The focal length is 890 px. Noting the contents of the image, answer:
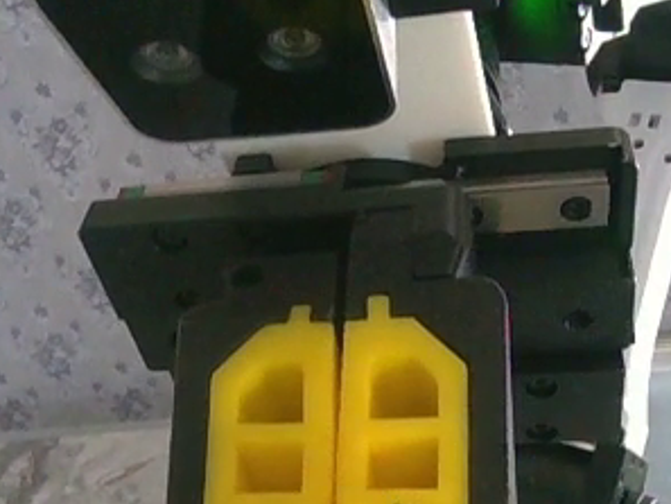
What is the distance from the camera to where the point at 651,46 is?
474mm

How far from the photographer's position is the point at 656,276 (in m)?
0.452

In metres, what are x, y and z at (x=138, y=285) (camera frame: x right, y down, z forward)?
(-0.036, 0.007, 0.168)

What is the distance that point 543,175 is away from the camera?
0.527ft

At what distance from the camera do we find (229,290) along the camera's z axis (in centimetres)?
15.4

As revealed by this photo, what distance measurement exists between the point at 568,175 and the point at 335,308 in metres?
0.050

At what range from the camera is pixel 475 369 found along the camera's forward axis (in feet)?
0.438

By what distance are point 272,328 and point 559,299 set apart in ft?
0.191

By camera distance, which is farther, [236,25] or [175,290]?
[175,290]

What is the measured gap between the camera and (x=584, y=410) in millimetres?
181

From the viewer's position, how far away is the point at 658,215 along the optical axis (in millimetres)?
450

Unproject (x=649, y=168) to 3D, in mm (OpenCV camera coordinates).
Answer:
(164, -44, 458)

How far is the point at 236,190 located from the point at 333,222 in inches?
0.81

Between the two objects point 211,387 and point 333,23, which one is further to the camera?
point 211,387

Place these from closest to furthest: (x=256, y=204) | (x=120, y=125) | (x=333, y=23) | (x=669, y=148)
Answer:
(x=333, y=23) < (x=256, y=204) < (x=669, y=148) < (x=120, y=125)

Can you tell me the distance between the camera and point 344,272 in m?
0.153

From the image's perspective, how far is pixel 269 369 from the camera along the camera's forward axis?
0.141m

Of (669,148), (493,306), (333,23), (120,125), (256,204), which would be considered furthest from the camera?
(120,125)

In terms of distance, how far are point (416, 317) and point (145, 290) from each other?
5.6 centimetres

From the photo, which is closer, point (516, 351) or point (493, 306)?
point (493, 306)

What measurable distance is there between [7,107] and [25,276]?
152 millimetres

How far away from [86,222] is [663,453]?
576mm

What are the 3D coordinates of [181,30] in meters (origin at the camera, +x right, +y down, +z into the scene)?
(-0.019, -0.028, 0.116)
